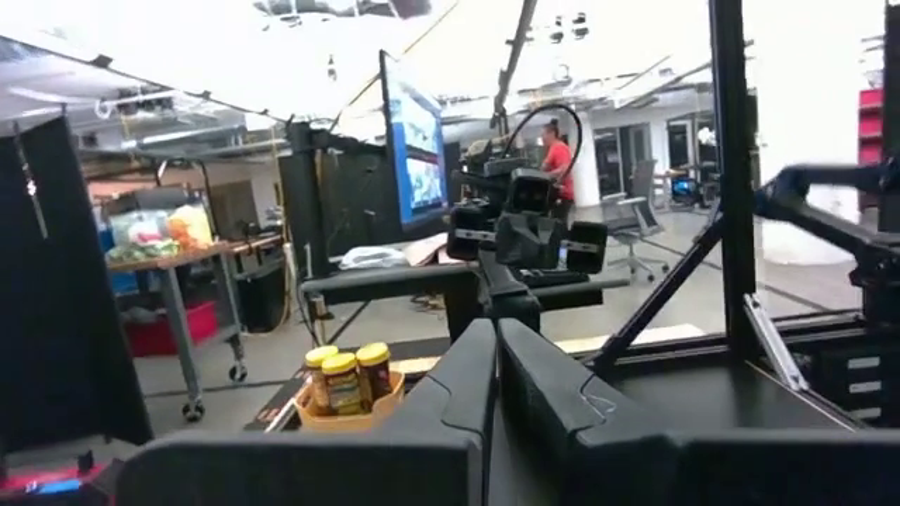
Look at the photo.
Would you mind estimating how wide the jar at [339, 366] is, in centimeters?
4.7

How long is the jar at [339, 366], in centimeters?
8.4

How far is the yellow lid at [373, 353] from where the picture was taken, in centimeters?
67.5

